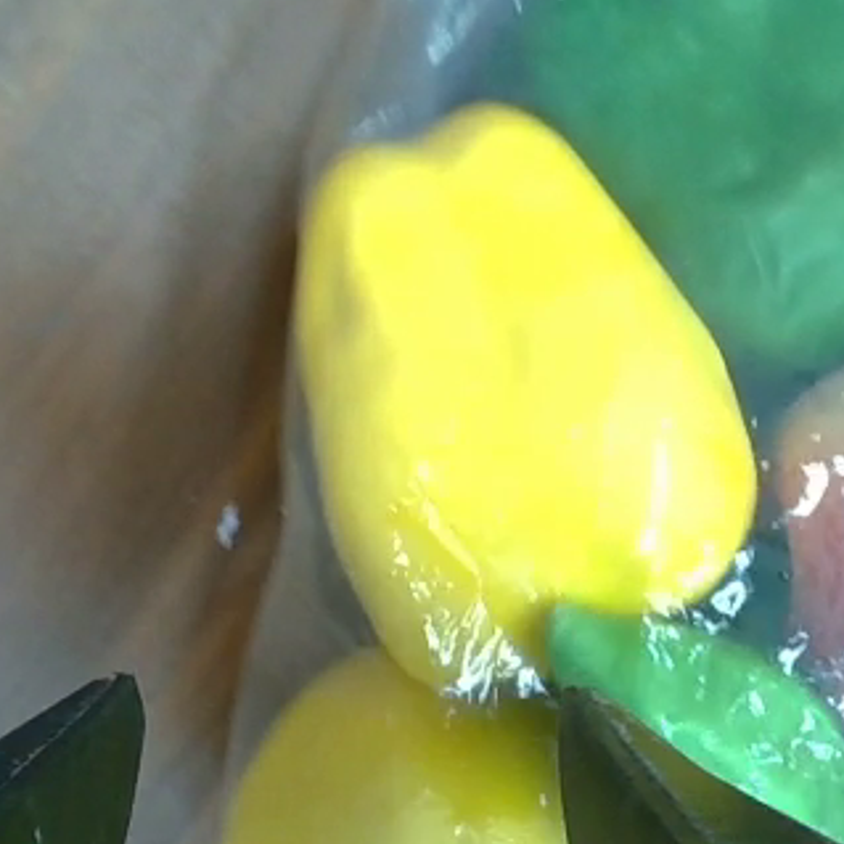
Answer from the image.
**Question:** From this photo, how wide is the yellow pepper located at (530,435), in m?
**Answer:** About 0.061m.

**Question:** Say the depth of the yellow pepper located at (530,435). [m]
**Answer:** Its depth is about 0.144m.

